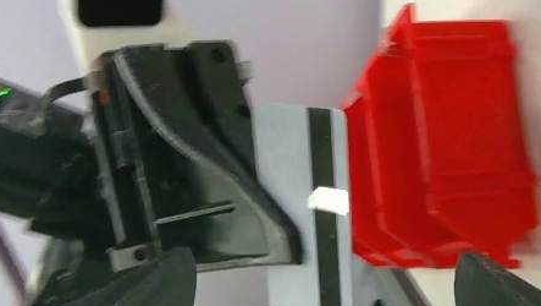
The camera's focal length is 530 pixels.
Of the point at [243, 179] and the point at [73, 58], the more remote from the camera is the point at [73, 58].
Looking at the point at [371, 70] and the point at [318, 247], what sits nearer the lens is the point at [318, 247].
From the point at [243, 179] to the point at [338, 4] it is 553 mm.
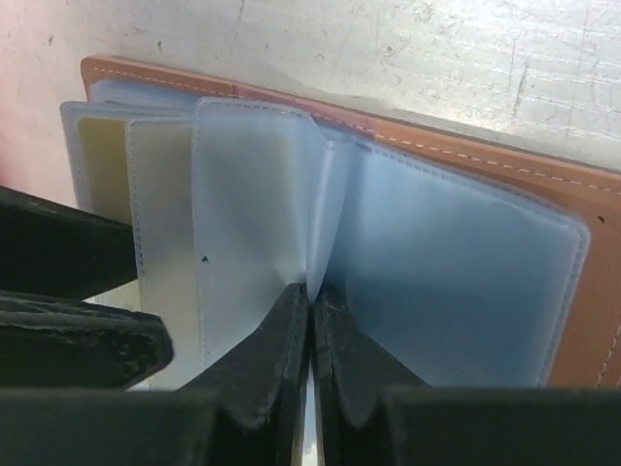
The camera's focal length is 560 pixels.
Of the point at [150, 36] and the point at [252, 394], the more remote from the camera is the point at [150, 36].
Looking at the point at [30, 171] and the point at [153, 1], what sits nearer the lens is the point at [153, 1].
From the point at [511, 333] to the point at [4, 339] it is 99 mm.
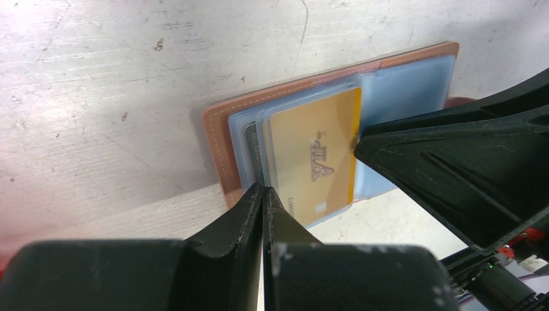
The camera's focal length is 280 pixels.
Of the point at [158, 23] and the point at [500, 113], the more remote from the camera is the point at [500, 113].
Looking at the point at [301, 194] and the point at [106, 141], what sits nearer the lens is the point at [106, 141].
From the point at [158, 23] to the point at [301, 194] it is 115 mm.
